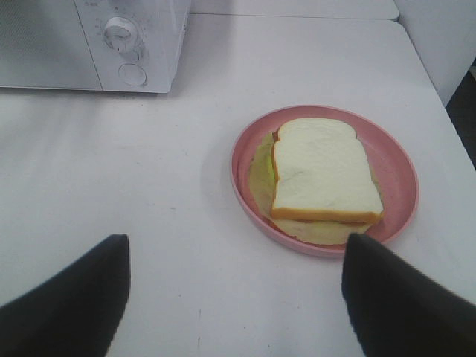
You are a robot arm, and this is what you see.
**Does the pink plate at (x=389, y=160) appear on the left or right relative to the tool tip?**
right

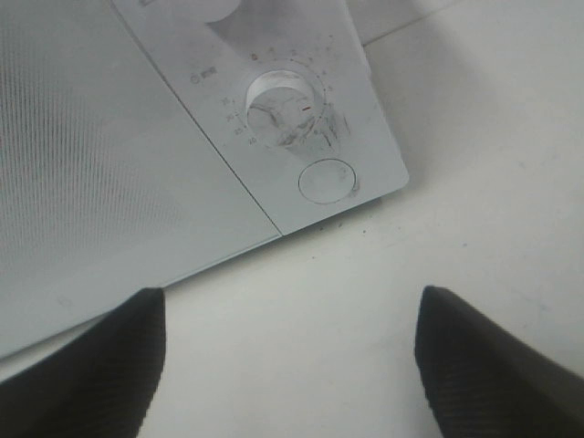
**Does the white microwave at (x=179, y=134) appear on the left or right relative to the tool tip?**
left

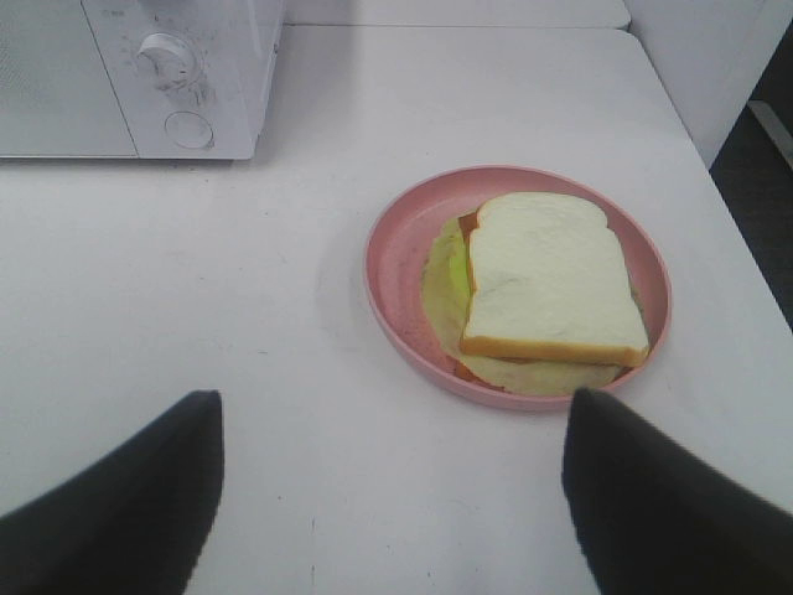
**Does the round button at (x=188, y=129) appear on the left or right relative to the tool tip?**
left

